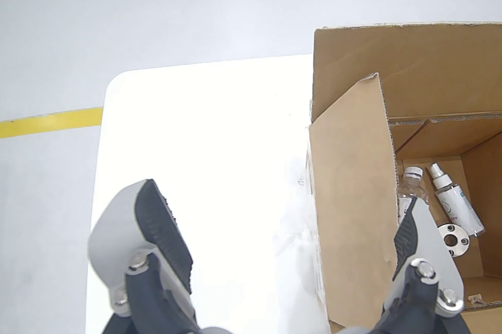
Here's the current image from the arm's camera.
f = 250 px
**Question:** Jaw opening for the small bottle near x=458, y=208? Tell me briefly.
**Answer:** The real width of the small bottle near x=458, y=208 is roughly 0.040 m.

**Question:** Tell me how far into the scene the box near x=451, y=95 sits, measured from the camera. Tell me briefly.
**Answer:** The distance from the camera to the box near x=451, y=95 is 0.283 m.

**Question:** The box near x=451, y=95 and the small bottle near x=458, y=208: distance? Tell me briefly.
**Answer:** The straight-line distance between the box near x=451, y=95 and the small bottle near x=458, y=208 is 0.215 m.

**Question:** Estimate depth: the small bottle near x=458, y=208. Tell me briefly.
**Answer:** The depth of the small bottle near x=458, y=208 is 0.409 m.

